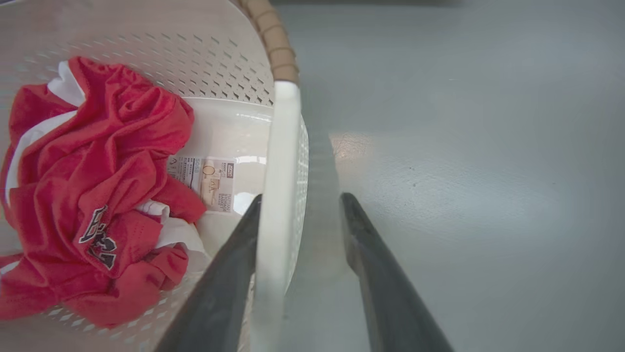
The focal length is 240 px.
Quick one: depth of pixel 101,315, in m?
about 0.163 m
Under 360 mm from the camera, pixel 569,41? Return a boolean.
true
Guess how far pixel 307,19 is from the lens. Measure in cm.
about 22.8 cm
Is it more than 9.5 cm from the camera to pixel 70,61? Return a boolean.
true
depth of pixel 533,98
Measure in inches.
about 7.6 in
